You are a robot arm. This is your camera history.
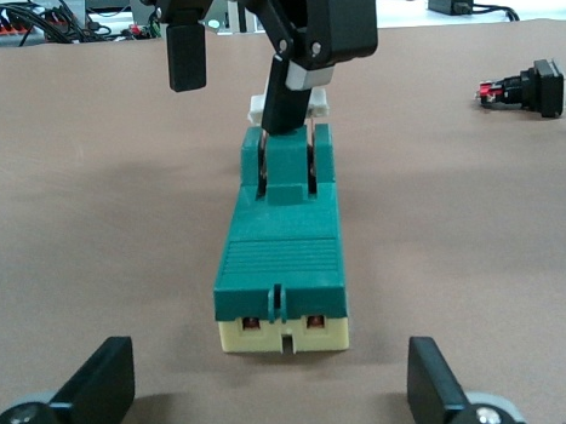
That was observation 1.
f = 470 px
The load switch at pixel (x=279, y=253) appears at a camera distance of 16 cm.
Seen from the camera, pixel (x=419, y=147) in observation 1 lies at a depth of 31 cm.
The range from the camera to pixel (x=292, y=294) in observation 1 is 15 cm.
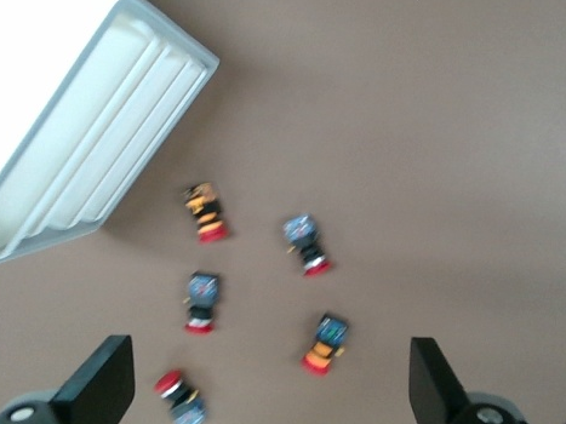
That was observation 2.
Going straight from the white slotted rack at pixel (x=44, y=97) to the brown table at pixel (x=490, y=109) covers 51 cm.
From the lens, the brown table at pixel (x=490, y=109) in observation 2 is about 59 cm away.
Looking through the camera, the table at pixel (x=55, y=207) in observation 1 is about 27 cm away.
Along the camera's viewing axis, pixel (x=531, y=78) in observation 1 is 35 cm out.
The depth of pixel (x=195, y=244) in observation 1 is 23 cm.
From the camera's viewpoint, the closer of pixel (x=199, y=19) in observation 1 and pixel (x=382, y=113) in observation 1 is pixel (x=199, y=19) in observation 1.
